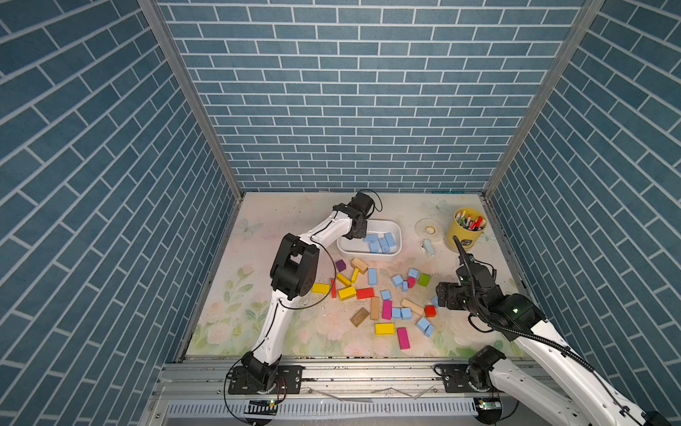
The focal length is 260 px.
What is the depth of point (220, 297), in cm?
91.3
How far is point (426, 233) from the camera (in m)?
1.089
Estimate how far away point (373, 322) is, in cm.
86.1
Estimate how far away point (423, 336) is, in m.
0.836
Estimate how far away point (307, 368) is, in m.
0.787
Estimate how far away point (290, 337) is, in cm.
83.0
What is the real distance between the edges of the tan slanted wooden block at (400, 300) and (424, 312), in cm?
8.4
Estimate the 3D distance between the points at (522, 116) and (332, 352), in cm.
107.0
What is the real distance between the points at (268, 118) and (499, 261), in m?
1.043
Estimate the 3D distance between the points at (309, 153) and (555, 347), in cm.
97.6
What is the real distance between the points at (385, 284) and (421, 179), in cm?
53.5
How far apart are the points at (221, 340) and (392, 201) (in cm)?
85.4
